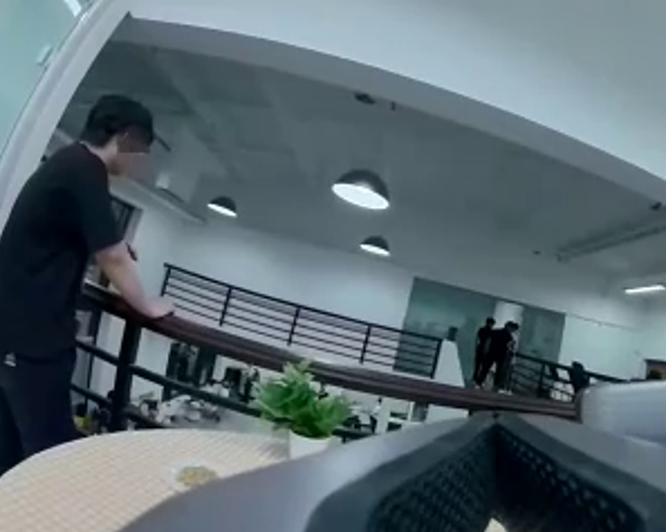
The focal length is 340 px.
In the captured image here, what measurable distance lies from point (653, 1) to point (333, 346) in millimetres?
6947

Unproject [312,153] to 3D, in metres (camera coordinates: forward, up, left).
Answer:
(5.502, 1.769, 0.383)

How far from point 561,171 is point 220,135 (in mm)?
5504

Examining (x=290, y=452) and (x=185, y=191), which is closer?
(x=290, y=452)

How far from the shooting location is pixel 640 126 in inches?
43.84

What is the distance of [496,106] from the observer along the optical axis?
4.011ft

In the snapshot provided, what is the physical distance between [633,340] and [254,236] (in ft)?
27.29

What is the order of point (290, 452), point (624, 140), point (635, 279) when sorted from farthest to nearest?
point (635, 279), point (624, 140), point (290, 452)

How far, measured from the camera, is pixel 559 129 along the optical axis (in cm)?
117.3

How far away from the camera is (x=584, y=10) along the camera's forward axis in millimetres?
1230

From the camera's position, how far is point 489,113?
1.27 meters

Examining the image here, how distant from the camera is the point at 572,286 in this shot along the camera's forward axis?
18.103 ft

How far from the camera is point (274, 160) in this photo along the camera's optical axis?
6.26m

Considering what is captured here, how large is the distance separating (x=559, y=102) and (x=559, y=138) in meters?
0.18

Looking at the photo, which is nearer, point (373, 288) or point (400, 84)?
point (400, 84)

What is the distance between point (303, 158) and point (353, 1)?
4.42 metres

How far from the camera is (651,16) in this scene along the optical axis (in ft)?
3.77

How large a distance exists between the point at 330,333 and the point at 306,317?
1.879 ft

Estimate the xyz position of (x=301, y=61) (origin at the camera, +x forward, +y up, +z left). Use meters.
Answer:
(1.457, 0.900, 0.198)

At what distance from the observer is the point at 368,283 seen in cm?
671.7

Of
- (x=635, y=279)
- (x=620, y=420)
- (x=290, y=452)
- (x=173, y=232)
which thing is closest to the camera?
(x=620, y=420)

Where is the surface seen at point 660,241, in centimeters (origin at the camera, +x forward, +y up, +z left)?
(361.5, 34.5, -506.3)

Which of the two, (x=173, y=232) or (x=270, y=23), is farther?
(x=173, y=232)
